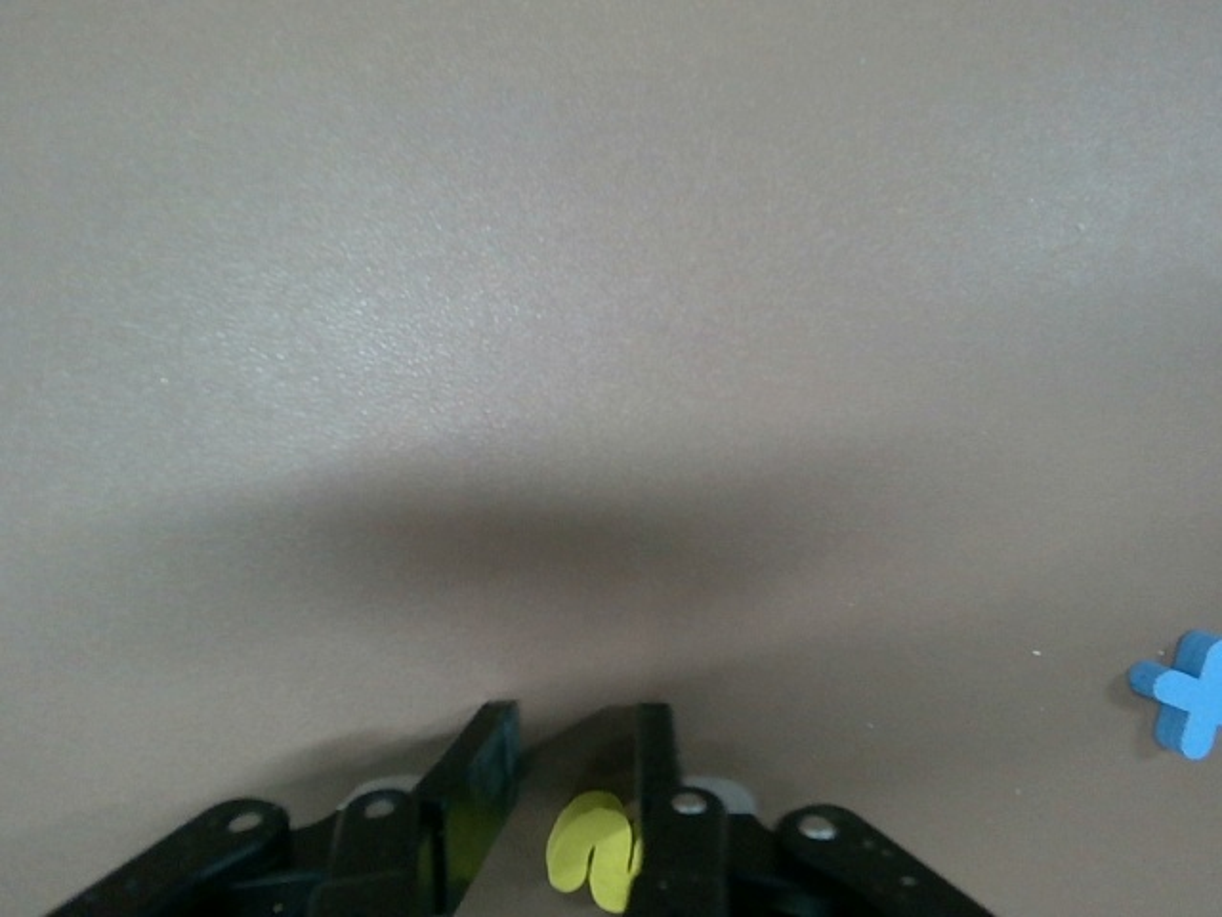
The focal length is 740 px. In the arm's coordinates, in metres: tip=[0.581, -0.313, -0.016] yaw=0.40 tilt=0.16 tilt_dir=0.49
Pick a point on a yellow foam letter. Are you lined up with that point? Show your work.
Yellow foam letter: pixel (592, 851)
Spot straight below the gripper: (570, 746)
Offset right in the picture ≈ 0.004 m
Offset up in the picture ≈ -0.019 m
Picture right, in the arm's axes = (cos(yaw), sin(yaw)) = (cos(0.40), sin(0.40)) = (0.921, 0.389)
Picture up, in the arm's axes = (-sin(yaw), cos(yaw)) = (-0.389, 0.921)
Move = offset right · picture right + offset up · picture up = 0.004 · (0.921, 0.389) + (-0.019) · (-0.389, 0.921) = (0.011, -0.016) m
Target = tip + move = (0.581, -0.313) + (0.011, -0.016) = (0.592, -0.329) m
Length of the move = √(0.011² + (-0.016)²) = 0.019 m
Lined up (within 0.02 m)? 0.019 < 0.02, so yes
